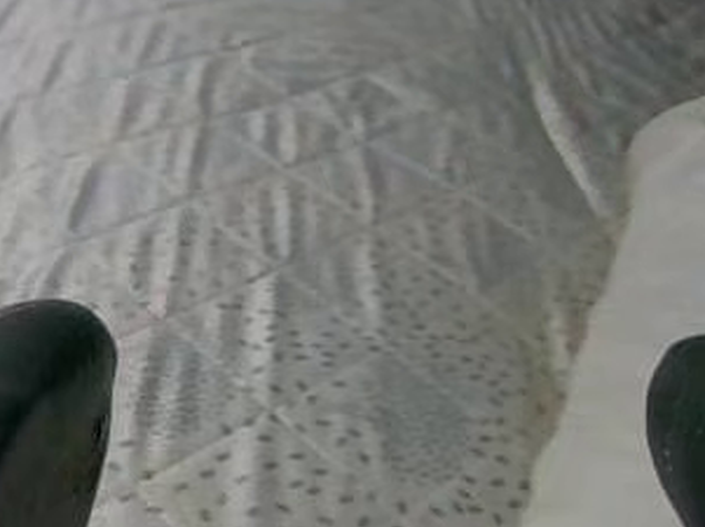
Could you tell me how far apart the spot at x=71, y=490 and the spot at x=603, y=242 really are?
71.4 cm
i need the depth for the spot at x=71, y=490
9.0 cm
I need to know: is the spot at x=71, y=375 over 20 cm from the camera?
no
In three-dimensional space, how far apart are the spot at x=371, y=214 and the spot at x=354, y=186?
3.8 cm
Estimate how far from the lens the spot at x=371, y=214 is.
74.5 cm
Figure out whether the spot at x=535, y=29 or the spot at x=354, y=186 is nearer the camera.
the spot at x=354, y=186
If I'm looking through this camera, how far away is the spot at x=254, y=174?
75.9 cm
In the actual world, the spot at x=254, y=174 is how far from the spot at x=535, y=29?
45.6 cm
